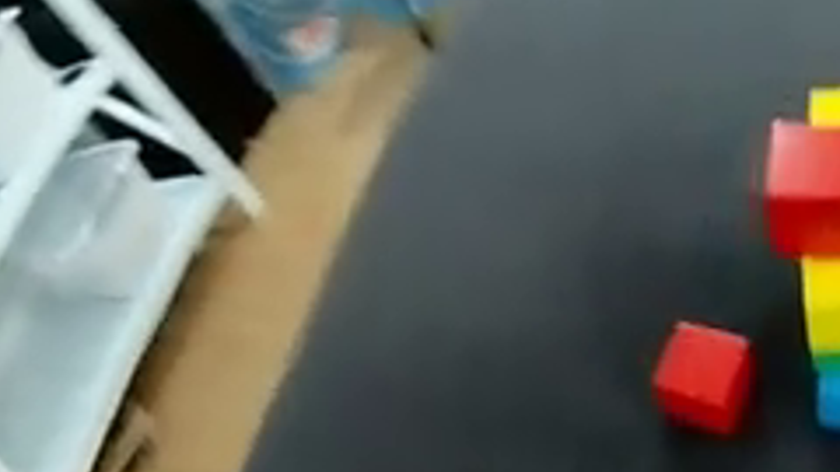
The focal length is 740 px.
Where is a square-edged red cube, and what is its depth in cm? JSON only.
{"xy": [705, 375], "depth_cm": 27.2}
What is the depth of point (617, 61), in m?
0.429
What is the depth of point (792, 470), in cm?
26.9
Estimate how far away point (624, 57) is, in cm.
42.9
